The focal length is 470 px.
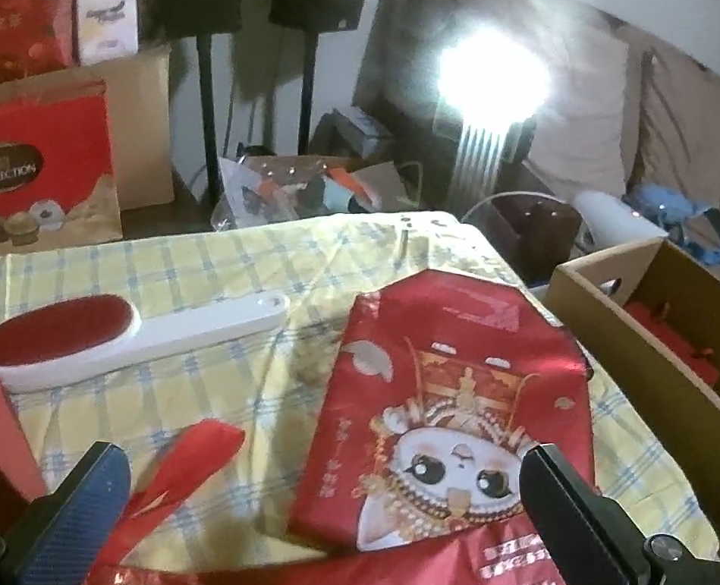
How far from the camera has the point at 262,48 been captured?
1.000 meters

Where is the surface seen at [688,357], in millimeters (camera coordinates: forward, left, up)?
(429, -375, -69)

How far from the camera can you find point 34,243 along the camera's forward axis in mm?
581

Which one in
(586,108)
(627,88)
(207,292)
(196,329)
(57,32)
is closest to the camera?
(196,329)

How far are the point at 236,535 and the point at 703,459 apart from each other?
1.068 feet

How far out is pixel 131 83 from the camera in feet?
1.952

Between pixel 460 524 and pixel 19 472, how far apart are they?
0.618 feet

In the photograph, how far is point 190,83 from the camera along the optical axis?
96.0 cm

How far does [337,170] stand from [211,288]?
0.584 meters

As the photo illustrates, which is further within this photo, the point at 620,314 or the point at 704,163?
the point at 704,163

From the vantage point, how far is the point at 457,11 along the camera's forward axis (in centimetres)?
87.5

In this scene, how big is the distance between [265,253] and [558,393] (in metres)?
0.239

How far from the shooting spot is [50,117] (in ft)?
1.619

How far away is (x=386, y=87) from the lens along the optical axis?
1.061 metres

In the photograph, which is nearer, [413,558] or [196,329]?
[413,558]

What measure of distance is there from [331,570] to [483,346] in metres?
0.158

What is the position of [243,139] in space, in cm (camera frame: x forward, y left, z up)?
(113.1, 29.4, 39.6)

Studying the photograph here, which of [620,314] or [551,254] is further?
[551,254]

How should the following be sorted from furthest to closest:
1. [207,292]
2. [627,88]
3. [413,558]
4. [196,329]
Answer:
[627,88] → [207,292] → [196,329] → [413,558]

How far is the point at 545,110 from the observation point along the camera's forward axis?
924 millimetres

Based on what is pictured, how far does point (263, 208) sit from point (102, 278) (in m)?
0.430

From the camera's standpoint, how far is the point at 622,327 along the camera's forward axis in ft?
1.054

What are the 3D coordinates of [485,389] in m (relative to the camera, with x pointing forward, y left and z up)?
(0.249, -0.071, -0.053)
